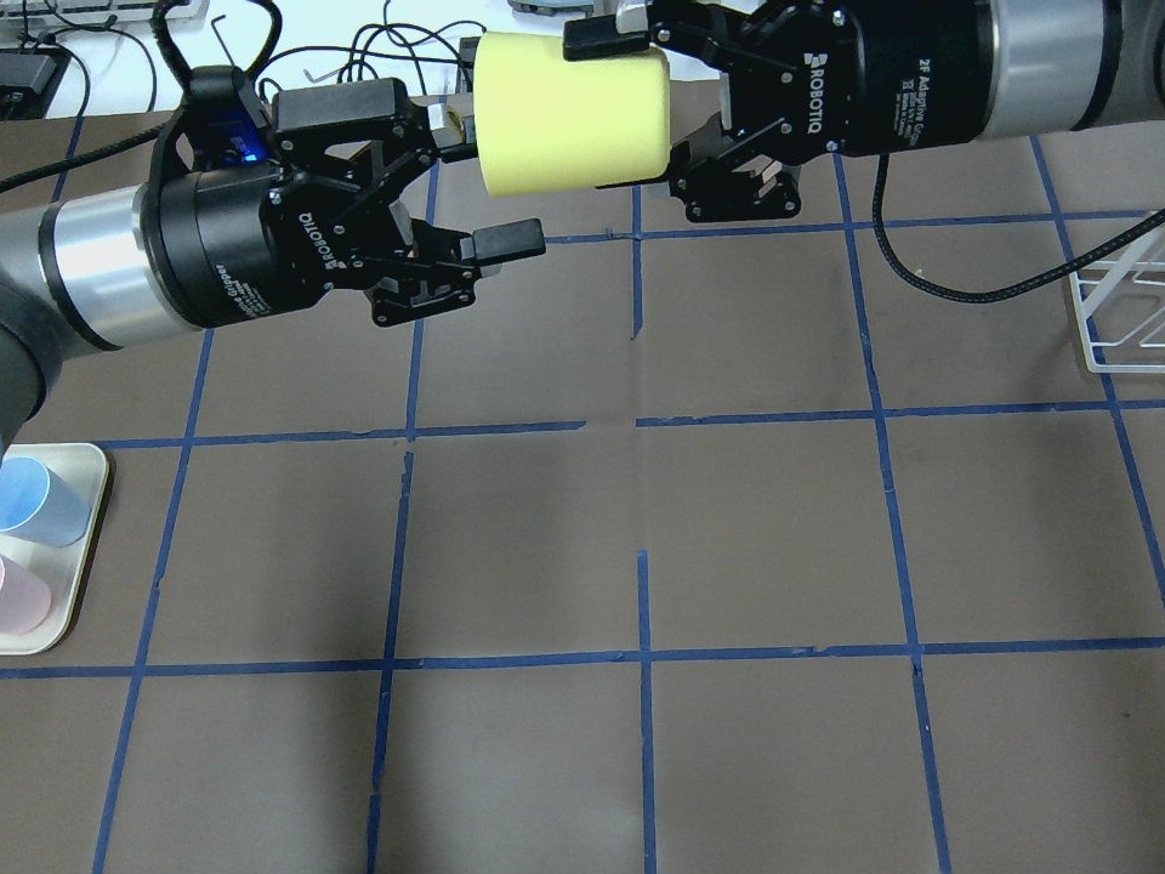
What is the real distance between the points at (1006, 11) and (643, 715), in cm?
61.4
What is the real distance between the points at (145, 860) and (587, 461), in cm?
52.8
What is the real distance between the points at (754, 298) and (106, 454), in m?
0.717
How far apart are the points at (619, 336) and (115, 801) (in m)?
0.649
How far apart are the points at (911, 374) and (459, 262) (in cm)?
59.1
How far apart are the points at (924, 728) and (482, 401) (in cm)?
53.2
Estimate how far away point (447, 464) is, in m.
0.875
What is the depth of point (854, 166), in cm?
100.6
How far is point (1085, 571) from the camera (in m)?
0.797
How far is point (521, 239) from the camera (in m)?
0.459
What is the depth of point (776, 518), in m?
0.834
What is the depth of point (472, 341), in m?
0.938
